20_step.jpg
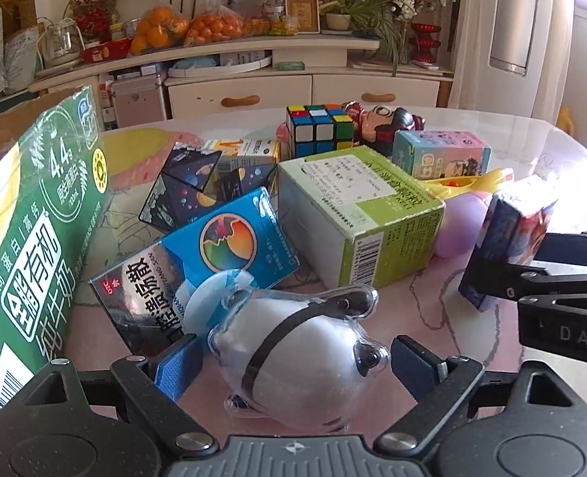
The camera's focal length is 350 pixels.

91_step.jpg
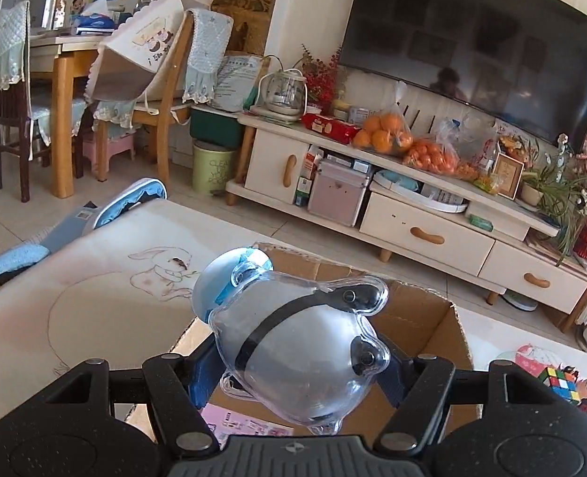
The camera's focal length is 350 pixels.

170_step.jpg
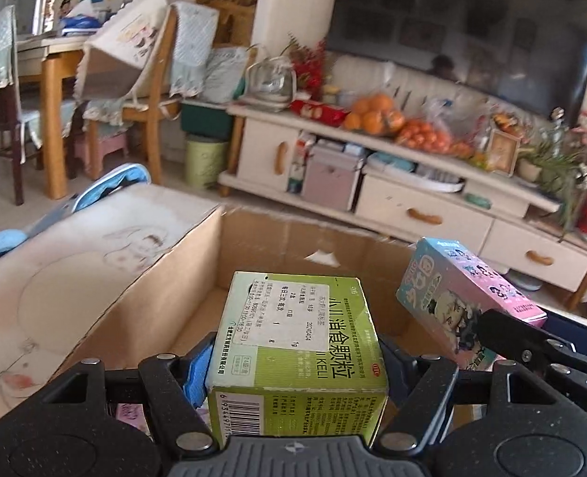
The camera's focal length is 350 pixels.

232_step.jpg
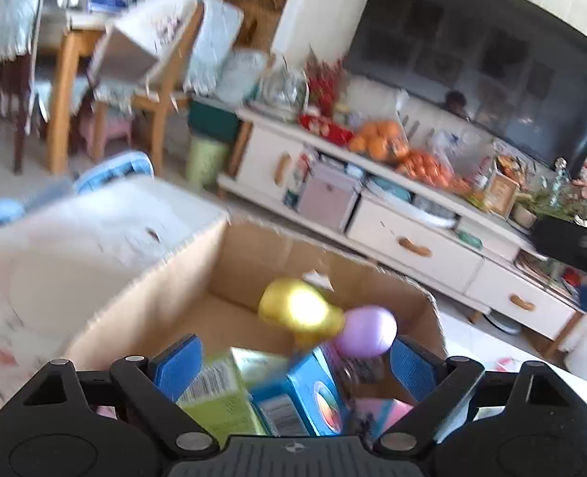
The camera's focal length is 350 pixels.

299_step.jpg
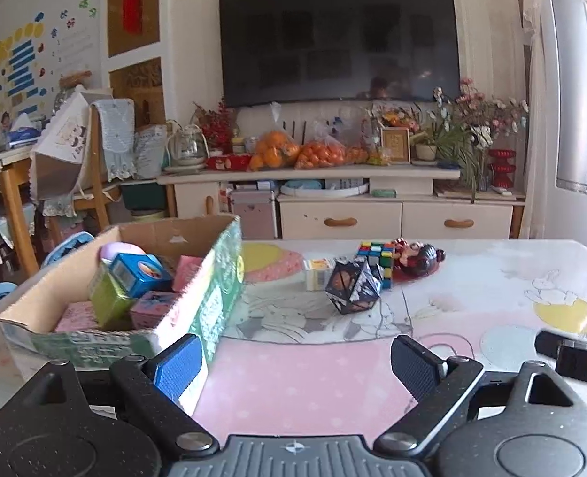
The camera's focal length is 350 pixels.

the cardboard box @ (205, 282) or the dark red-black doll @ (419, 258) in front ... The cardboard box.
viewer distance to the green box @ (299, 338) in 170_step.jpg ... 125mm.
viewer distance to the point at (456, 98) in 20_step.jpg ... 1190mm.
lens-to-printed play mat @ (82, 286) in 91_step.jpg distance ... 364mm.
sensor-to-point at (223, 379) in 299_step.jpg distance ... 316mm.
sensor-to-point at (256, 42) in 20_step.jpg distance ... 1073mm.
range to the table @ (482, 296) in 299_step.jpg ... 420mm.
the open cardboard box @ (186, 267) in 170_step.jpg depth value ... 274mm.
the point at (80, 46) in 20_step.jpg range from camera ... 1068mm.
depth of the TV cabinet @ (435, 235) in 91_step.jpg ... 1248mm.
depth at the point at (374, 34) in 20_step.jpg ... 1145mm.
